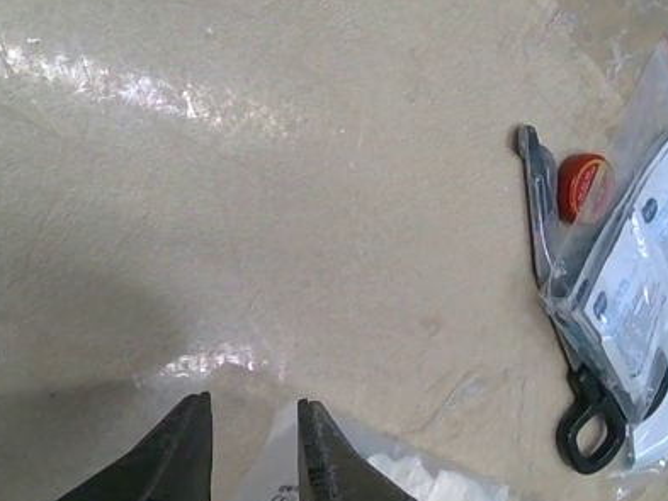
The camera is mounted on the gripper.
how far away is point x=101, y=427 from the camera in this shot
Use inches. 6.2 inches
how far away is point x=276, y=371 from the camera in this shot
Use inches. 7.3 inches
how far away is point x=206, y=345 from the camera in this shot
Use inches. 6.8 inches
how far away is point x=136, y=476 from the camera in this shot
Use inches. 3.7 inches
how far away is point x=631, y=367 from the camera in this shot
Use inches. 9.8 inches
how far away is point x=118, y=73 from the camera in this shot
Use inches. 6.0 inches
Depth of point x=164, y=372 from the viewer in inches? 6.6 inches
